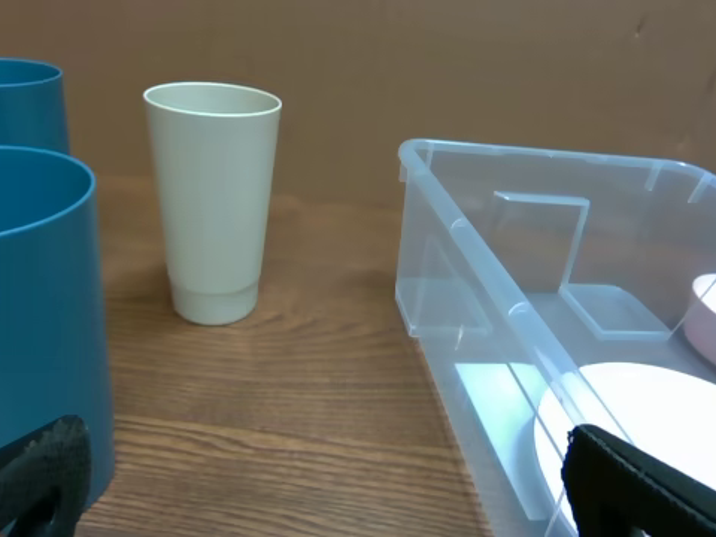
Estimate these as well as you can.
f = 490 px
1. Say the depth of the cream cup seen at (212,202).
310 millimetres.
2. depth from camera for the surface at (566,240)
453 millimetres.
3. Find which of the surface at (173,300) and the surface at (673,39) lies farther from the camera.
The surface at (673,39).
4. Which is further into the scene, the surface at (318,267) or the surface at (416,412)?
The surface at (318,267).
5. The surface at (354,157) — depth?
593 millimetres.
